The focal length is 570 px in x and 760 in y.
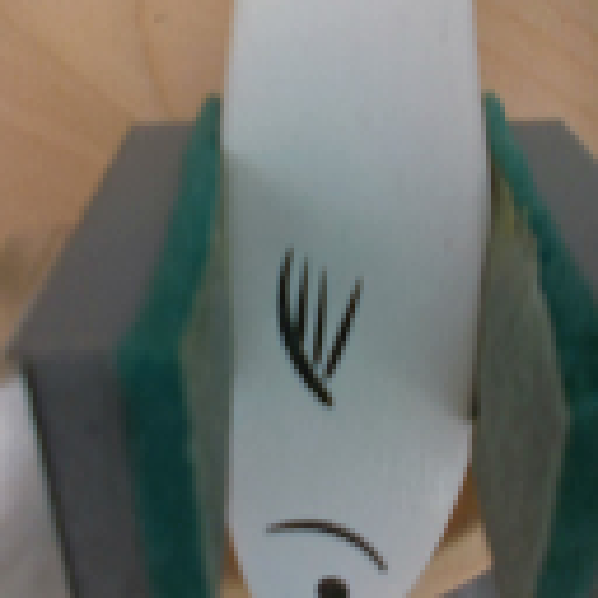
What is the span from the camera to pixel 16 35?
101 millimetres

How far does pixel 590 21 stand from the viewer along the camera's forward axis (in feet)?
0.382

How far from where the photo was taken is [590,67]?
119mm

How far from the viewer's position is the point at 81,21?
4.03 inches

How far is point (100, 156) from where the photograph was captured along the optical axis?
0.109m

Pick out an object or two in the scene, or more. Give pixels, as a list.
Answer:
- white fish (352, 165)

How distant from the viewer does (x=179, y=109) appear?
110 millimetres
